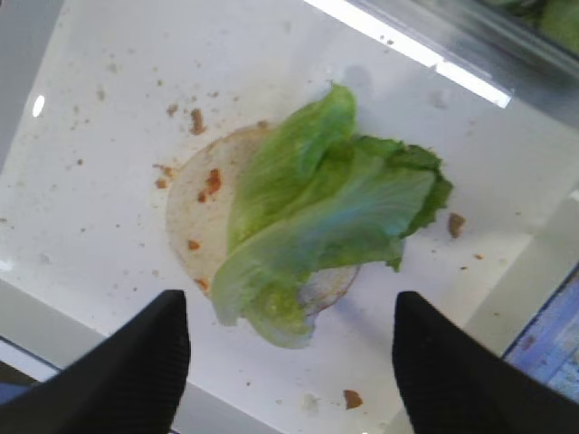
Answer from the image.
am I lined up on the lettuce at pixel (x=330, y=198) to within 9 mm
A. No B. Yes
A. No
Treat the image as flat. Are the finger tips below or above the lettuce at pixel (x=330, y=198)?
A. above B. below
B. below
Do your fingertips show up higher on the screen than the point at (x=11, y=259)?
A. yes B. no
B. no
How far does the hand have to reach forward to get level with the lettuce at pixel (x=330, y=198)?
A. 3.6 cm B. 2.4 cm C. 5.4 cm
C. 5.4 cm
